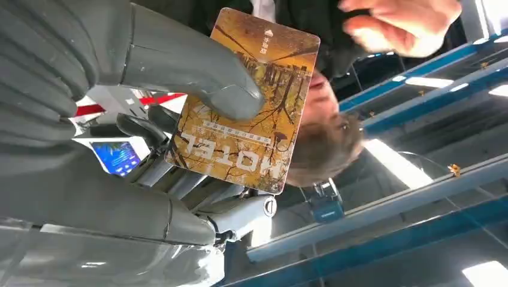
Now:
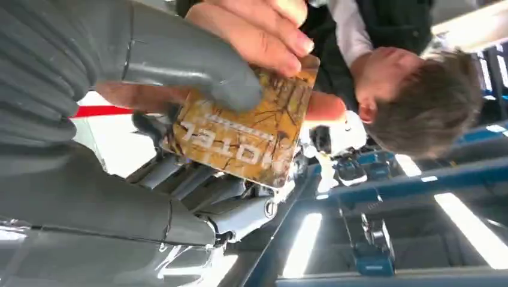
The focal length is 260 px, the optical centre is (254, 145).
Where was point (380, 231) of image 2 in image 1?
[327, 182]
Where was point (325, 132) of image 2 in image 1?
hidden
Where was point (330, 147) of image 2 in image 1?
hidden
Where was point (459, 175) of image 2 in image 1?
[378, 122]
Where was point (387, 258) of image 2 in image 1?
[337, 203]
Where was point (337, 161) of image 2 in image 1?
hidden
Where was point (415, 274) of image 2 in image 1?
[360, 210]
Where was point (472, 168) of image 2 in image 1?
[387, 115]
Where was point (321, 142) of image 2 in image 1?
hidden
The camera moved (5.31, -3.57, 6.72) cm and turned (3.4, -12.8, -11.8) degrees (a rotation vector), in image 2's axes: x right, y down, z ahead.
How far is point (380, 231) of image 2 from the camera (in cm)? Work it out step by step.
Same point in image 1: (327, 182)
Lens distortion: small
With the camera's turn undone = (327, 182) rotated by (-3.4, 12.8, 11.8) degrees = (384, 224)
Parallax in y = 224 - 231 = -7 px, too small to triangulate
Depth by eye: about 190.3 cm
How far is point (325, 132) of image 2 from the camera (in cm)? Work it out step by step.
Same point in image 1: hidden, so can't triangulate
Depth by eye: about 189.0 cm
